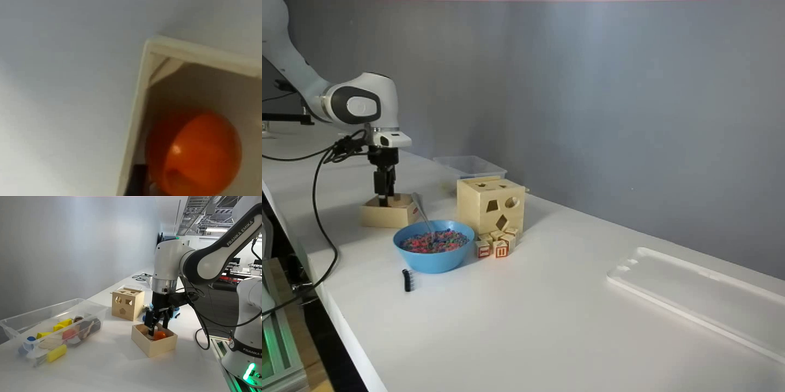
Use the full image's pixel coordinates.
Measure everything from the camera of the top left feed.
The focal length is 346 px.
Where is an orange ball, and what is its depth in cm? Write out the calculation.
Location: (199, 157)
Edges: (145, 154), (241, 154)
Apparent size = 241 − 145 = 96 px
True size ≈ 4.8 cm
Distance from the camera = focal length × true size / apparent size = 346 × 4.8 / 96 = 17.3 cm
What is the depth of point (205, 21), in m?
0.189
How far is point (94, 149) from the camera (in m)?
0.215
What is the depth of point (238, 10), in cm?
18.8
